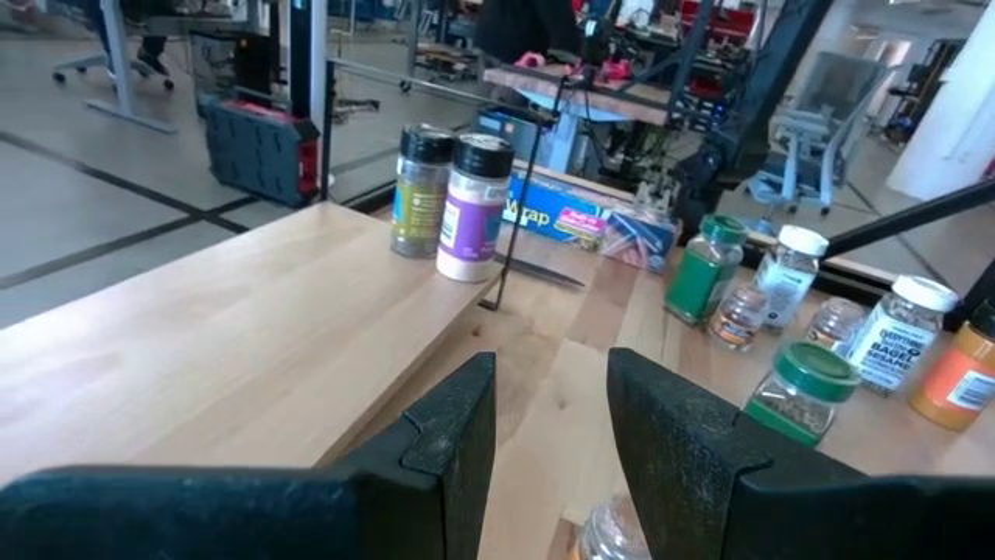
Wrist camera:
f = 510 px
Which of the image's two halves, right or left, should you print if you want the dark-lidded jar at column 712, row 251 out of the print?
Left.

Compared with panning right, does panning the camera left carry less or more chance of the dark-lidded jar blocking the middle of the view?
Less.

